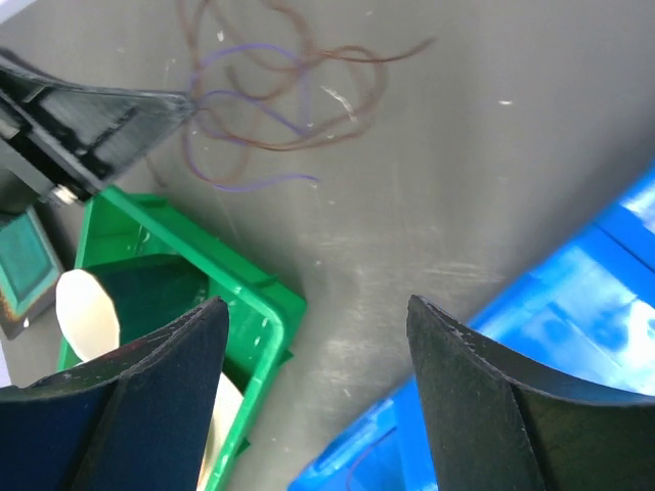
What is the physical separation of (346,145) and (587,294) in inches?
7.84

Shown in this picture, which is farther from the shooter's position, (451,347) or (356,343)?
(356,343)

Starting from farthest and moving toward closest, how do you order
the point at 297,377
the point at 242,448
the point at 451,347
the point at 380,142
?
the point at 242,448 → the point at 297,377 → the point at 380,142 → the point at 451,347

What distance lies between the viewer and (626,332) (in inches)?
9.82

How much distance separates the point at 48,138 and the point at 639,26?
1.133 feet

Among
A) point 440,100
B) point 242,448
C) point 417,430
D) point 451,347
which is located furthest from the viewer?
point 242,448

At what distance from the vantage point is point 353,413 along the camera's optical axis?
1.176ft

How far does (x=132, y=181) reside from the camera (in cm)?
44.2

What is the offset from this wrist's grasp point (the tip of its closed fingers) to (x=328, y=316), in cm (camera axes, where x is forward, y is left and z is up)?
(20.5, -0.4, -3.9)

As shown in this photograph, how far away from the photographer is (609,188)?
0.24 m

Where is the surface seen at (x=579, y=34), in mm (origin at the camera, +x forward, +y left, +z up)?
(238, -152, 129)

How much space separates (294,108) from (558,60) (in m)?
0.19

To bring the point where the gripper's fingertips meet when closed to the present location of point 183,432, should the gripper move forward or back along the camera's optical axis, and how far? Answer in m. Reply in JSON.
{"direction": "back", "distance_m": 0.048}

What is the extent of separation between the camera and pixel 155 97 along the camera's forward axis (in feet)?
0.84

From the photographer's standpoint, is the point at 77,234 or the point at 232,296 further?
the point at 77,234

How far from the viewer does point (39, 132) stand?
0.754 feet

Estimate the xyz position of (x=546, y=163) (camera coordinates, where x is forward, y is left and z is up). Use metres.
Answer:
(0.257, -0.141, 0.056)

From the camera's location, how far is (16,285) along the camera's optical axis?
1.887ft

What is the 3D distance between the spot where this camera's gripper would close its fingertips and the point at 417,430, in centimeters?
13.5

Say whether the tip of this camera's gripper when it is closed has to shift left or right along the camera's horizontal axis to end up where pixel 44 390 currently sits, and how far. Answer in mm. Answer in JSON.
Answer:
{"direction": "left", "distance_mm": 44}

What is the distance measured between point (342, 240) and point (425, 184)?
8.2cm

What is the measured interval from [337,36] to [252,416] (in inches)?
13.26

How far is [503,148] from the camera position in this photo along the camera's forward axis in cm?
26.8

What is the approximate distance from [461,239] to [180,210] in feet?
0.92

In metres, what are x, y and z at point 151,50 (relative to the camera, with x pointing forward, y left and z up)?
(0.397, 0.176, 0.199)

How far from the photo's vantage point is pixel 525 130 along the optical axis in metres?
0.26

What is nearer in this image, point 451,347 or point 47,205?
point 451,347
